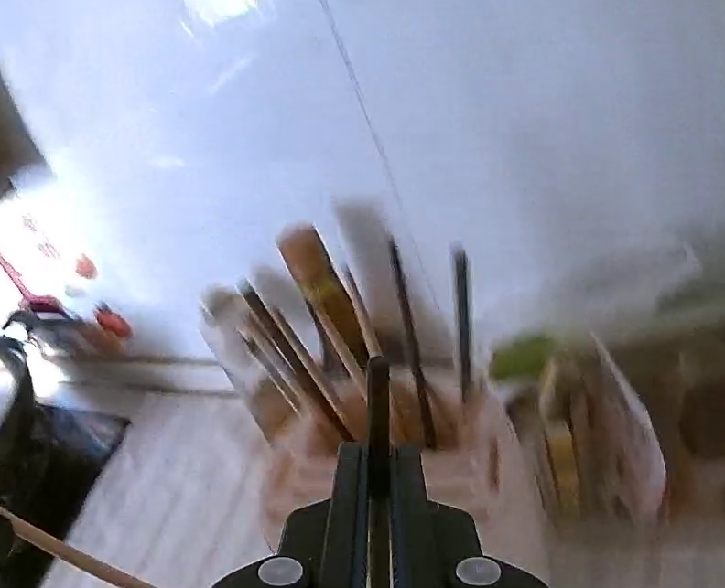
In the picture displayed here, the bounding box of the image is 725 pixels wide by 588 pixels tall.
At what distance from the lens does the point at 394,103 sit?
36.7cm

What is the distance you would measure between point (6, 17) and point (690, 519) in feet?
2.354

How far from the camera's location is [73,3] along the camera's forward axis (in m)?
0.372

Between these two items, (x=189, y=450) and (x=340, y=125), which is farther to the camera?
(x=189, y=450)

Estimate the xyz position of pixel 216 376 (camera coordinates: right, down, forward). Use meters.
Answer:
(-0.177, 0.099, 0.664)

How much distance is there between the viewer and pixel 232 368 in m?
0.509

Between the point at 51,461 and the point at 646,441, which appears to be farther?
the point at 51,461

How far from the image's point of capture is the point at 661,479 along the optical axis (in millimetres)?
290

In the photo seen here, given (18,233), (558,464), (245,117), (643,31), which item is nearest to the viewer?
(643,31)

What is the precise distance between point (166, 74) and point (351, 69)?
0.505ft

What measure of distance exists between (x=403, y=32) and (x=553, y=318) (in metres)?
0.230

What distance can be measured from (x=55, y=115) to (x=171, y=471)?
0.407 meters

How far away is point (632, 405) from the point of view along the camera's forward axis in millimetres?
277

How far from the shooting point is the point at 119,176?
495 millimetres

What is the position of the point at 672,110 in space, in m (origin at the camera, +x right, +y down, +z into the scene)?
(0.191, -0.117, 0.300)

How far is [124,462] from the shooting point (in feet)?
2.091

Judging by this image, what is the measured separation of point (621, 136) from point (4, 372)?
0.727 meters

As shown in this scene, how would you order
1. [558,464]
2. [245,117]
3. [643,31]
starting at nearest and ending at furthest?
[643,31] < [558,464] < [245,117]

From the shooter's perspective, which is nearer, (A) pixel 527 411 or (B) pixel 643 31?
(B) pixel 643 31

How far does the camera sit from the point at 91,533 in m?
0.563

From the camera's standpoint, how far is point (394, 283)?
19.03 inches

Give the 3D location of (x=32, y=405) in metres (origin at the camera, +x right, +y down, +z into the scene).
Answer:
(-0.415, 0.136, 0.612)

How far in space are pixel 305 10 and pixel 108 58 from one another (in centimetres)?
18.4
